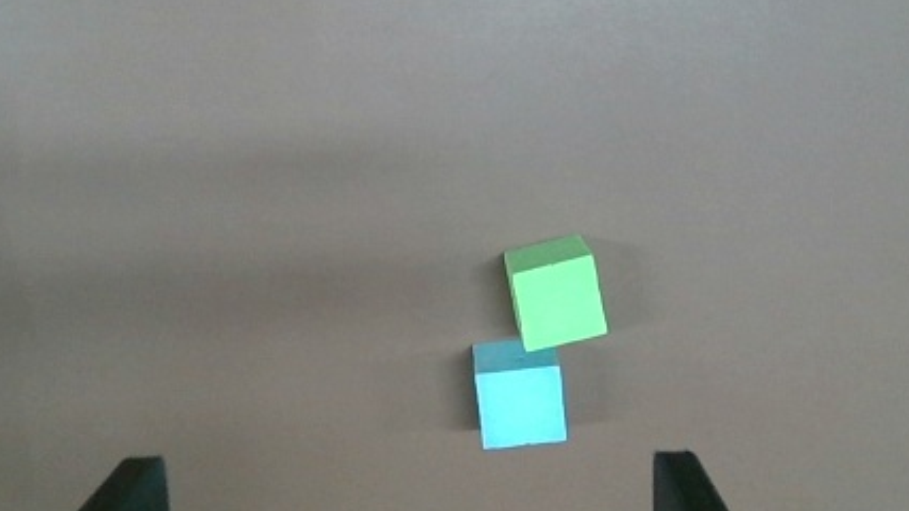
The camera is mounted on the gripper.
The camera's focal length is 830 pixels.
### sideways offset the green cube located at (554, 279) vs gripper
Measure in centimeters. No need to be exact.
8 cm right

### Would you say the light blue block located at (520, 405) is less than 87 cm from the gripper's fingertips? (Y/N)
Y

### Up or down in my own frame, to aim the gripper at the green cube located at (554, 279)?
down

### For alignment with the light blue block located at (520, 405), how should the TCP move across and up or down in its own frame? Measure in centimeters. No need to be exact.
5 cm right, 16 cm down

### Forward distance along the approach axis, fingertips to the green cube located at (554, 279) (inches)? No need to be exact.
16 in

